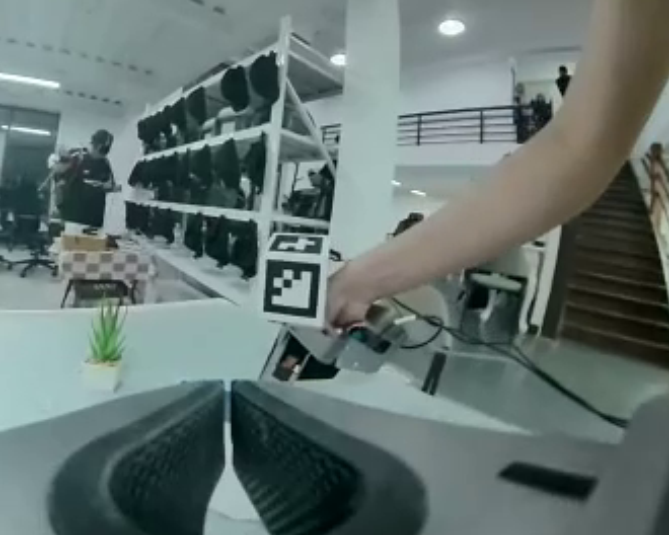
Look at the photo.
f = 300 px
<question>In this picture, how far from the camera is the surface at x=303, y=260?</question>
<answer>I'd say 0.29 m.</answer>
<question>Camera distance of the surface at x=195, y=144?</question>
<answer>1.74 m, roughly.</answer>
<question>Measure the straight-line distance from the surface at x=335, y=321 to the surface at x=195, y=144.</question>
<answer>I get 1.86 m.</answer>
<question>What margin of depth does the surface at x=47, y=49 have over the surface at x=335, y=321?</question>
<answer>Something like 1.75 m.</answer>
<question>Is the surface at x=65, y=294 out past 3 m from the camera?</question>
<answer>no</answer>
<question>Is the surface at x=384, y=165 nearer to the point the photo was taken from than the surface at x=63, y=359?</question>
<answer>no</answer>
